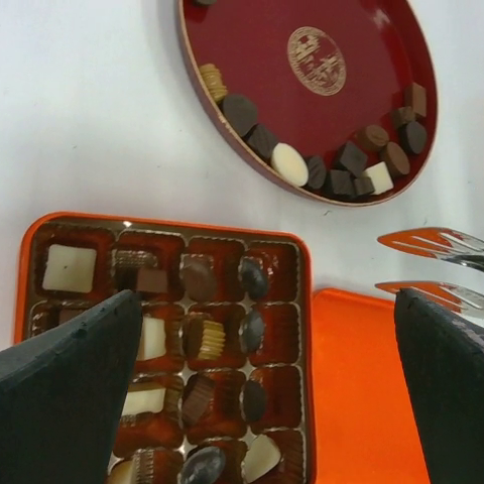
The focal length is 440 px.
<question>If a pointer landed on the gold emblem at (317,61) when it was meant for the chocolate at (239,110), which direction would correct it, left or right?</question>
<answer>left</answer>
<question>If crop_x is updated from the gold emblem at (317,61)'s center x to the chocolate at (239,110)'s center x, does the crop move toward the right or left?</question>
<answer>left</answer>
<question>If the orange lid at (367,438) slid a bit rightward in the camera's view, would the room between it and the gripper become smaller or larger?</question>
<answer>larger</answer>
